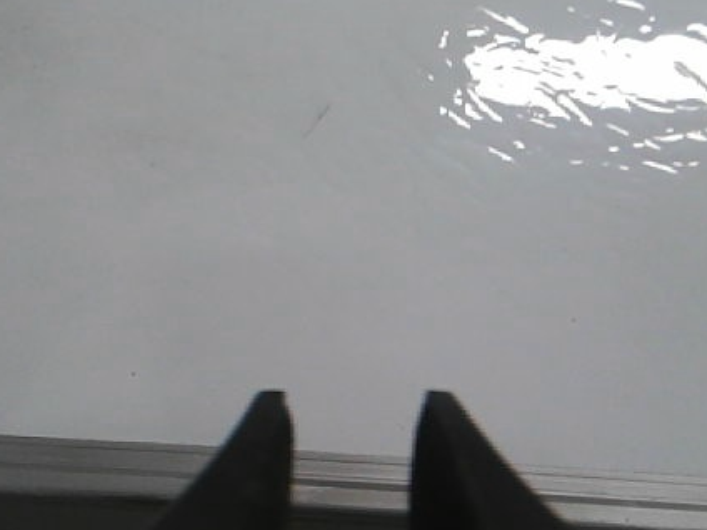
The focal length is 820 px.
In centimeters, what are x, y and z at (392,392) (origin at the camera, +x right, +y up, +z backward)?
(1.4, -4.4, -28.8)

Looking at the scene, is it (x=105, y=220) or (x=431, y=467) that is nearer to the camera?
(x=431, y=467)

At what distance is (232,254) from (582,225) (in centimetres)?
12.6

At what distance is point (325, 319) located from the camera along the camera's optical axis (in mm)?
294

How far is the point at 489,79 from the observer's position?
30.4cm

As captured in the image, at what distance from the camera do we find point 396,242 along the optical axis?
297 millimetres

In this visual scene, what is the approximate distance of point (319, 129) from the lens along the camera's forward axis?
0.306 metres

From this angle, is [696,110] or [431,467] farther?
[696,110]

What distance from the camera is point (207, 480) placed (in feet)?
0.293

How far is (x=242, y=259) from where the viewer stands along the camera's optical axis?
300 millimetres

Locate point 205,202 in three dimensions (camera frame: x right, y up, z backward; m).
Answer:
(-0.055, 0.023, -0.305)

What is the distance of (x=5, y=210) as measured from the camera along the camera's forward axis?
1.016 ft

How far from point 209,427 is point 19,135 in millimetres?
134

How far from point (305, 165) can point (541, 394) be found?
0.117 meters

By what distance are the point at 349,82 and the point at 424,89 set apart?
2.9cm

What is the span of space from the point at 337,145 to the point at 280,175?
2.4 centimetres

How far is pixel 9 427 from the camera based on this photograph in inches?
11.63

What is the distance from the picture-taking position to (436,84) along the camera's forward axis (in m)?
0.305

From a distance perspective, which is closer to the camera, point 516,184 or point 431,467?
point 431,467

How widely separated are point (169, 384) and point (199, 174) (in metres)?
0.077

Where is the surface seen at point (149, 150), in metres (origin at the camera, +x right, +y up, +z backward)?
(-0.077, 0.043, -0.309)
